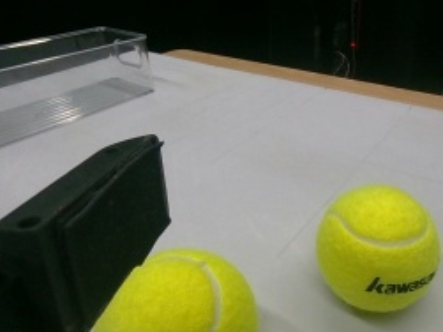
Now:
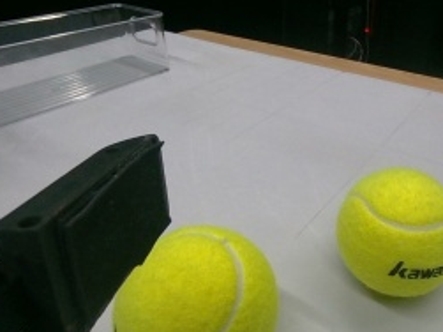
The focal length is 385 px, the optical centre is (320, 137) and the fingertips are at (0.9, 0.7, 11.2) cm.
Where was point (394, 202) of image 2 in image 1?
[369, 219]
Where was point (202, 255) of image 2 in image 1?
[179, 278]
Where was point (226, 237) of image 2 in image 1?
[205, 260]
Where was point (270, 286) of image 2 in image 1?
[249, 307]
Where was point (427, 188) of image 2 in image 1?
[402, 204]
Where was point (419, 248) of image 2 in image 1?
[394, 263]
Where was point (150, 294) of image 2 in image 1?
[128, 319]
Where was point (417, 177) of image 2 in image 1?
[392, 194]
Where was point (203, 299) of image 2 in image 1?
[180, 323]
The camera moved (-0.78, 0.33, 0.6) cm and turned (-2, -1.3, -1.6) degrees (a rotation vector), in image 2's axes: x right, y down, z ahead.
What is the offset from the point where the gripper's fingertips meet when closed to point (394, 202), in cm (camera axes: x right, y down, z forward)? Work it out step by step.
In image 1: (369, 219)
Lens distortion: small
Without the rotation = (369, 219) rotated by (2, 1.3, 1.6) degrees = (375, 207)
Shift in x = 375 − 394 = -19 px
Pixels from centre = 375 − 320 = 55 px
Depth = (focal length × move right − pixels from centre × move ahead) ÷ shift = (385 × (-0.78) − 55 × 0.6) ÷ (-19) = (-300.3 − 33) ÷ (-19) = -333.3 ÷ (-19) = 17.5 cm
Right of the camera = (x − centre x) × depth ÷ focal length = (394 − 320) × 17.5 ÷ 385 = 3.4 cm
Down from the camera = (y − centre y) × depth ÷ focal length = (202 − 137) × 17.5 ÷ 385 = 3.0 cm
Offset = (right, down, depth) − fingertips = (3.4, 3.0, 17.5) − (0.9, 0.7, 11.2) = (2.5, 2.3, 6.3) cm
Would the fingertips close on that exact spot? no
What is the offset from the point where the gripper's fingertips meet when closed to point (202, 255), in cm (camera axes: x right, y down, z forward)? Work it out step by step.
In image 1: (179, 278)
Lens distortion: small
Without the rotation = (179, 278) rotated by (2, 1.3, 1.6) degrees = (187, 258)
Shift in x = 187 − 202 = -15 px
Pixels from centre = 187 − 320 = -133 px
Depth = (focal length × move right − pixels from centre × move ahead) ÷ shift = (385 × (-0.78) − (-133) × 0.6) ÷ (-15) = (-300.3 − (-79.8)) ÷ (-15) = -220.5 ÷ (-15) = 14.7 cm
Right of the camera = (x − centre x) × depth ÷ focal length = (202 − 320) × 14.7 ÷ 385 = -4.5 cm
Down from the camera = (y − centre y) × depth ÷ focal length = (255 − 137) × 14.7 ÷ 385 = 4.5 cm
Offset = (right, down, depth) − fingertips = (-4.5, 4.5, 14.7) − (0.9, 0.7, 11.2) = (-5.4, 3.8, 3.5) cm
Would the fingertips close on that exact spot? no
